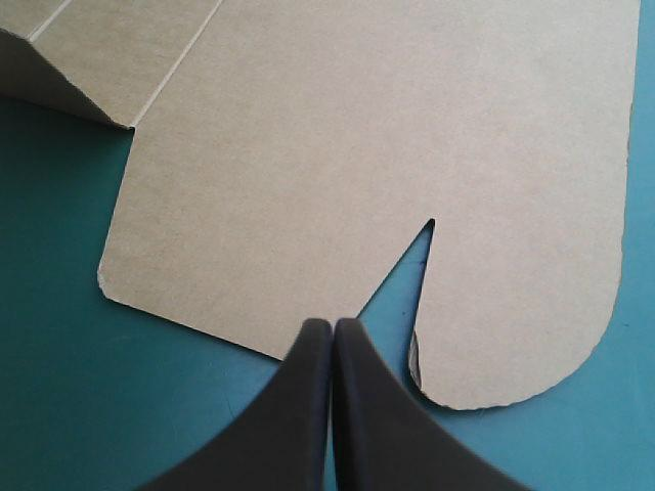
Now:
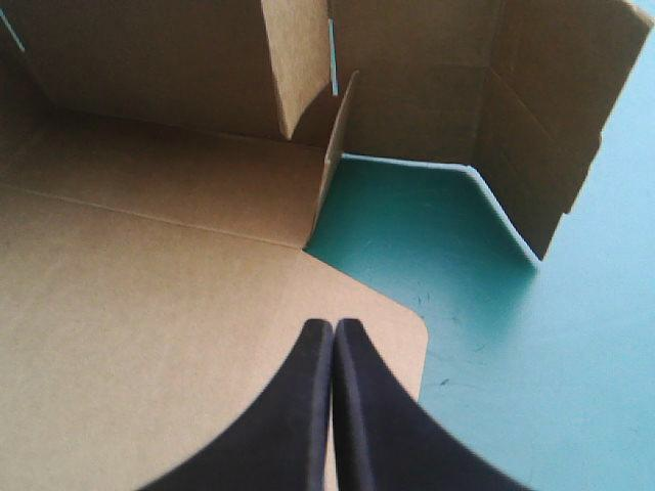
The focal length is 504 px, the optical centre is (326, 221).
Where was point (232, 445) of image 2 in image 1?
on the gripper
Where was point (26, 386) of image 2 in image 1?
out of view
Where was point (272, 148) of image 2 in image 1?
out of view
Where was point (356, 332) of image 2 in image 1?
on the gripper
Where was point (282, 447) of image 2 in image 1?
on the gripper
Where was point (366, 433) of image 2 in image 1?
on the gripper
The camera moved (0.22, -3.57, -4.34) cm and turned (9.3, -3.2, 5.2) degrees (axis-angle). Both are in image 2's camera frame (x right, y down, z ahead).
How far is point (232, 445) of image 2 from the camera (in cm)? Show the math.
Same point in image 1: it moves with the camera, so can't triangulate
Depth ≈ 6.9 cm
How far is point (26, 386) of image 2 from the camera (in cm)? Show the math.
Same point in image 1: out of view, so can't triangulate
Depth ≈ 31.2 cm
